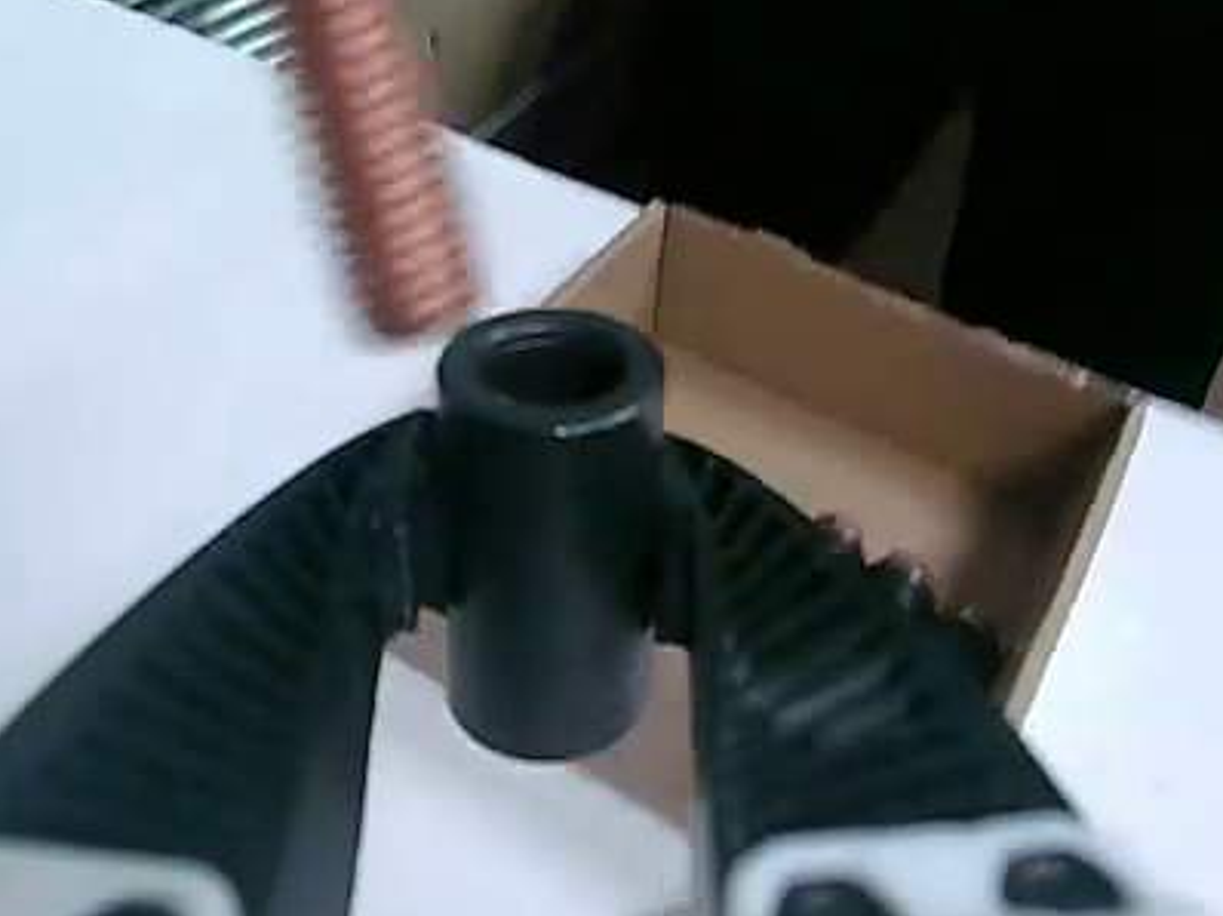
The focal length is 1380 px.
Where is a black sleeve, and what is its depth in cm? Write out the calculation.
Position in the image: (551, 570)
Opposite edges: (554, 311), (554, 760)
Size in the image = 760 − 311 = 449 px
True size ≈ 4.4 cm
Depth = focal length × true size / size in the image = 1380 × 4.4 / 449 = 13.5 cm
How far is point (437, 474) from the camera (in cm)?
12.9
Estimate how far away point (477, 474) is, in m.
0.12
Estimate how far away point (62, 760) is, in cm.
8.8
